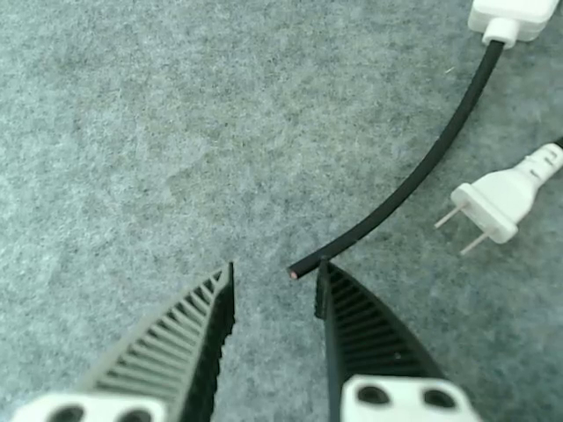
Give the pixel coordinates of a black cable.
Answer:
(413, 176)

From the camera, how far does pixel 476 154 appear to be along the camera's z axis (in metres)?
0.155

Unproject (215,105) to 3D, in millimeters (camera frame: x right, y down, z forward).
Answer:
(-29, -48, 183)

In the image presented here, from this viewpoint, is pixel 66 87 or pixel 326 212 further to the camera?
pixel 66 87

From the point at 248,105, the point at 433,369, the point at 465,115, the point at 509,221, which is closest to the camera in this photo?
the point at 433,369

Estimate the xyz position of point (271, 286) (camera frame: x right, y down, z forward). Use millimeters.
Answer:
(-3, 30, 156)

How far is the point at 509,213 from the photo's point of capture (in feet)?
0.444

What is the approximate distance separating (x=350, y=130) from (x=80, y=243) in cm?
12.8

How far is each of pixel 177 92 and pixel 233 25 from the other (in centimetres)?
4.3

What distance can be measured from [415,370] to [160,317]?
0.193ft

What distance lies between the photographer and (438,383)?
0.248 ft

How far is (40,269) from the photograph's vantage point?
6.99 inches

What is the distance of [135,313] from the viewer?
0.538ft

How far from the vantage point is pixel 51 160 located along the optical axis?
192 mm

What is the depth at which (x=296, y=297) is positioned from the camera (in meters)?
0.153

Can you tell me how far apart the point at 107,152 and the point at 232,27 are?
8.4 cm

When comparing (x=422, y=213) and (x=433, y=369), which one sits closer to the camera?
(x=433, y=369)

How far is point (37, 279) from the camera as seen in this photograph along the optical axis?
0.580ft

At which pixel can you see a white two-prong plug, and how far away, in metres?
(498, 199), 0.137 metres
